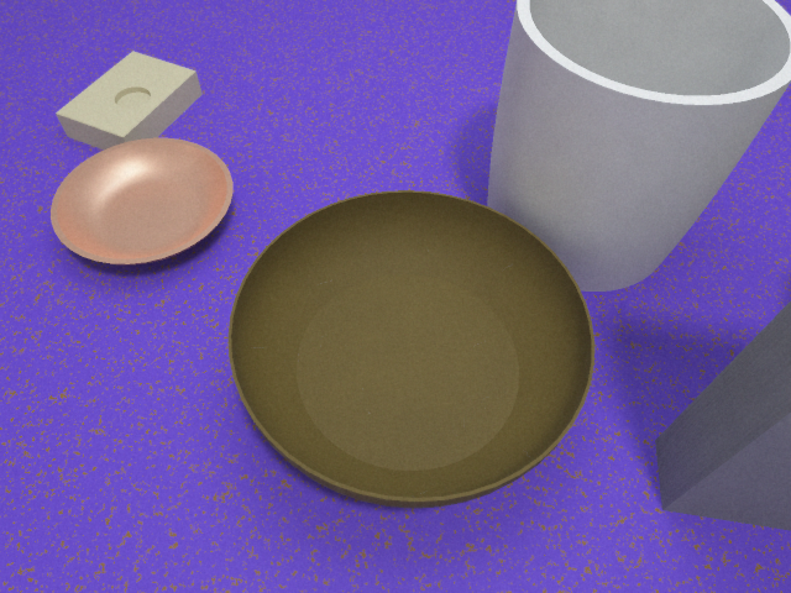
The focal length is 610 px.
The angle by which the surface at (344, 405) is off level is 0 degrees.
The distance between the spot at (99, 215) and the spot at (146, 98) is 8.7 centimeters.
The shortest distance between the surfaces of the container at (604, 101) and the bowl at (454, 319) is 0.9 centimeters.
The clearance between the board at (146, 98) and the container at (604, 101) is 19.2 centimeters.
